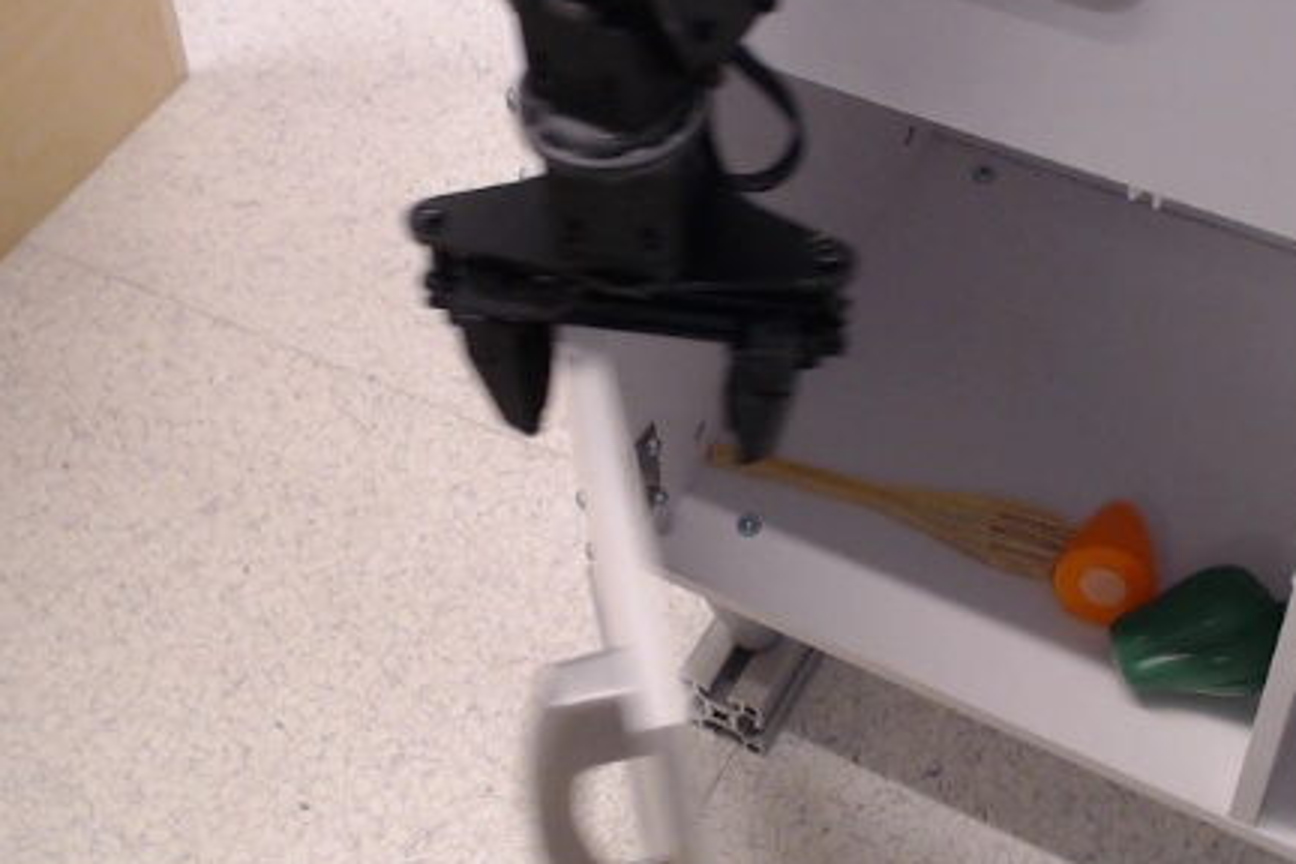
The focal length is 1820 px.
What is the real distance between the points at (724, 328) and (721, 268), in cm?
2.2
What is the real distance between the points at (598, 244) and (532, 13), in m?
0.063
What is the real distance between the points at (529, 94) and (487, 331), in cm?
7.0
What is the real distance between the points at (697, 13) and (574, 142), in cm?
4.2
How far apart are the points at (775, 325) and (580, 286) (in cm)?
4.9
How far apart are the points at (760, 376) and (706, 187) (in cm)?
4.6
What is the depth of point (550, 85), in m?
0.372
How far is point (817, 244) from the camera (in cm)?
41.6
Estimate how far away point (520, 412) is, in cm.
45.5
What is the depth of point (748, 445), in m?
0.450
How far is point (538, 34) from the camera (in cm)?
36.2
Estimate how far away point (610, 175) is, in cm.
37.3
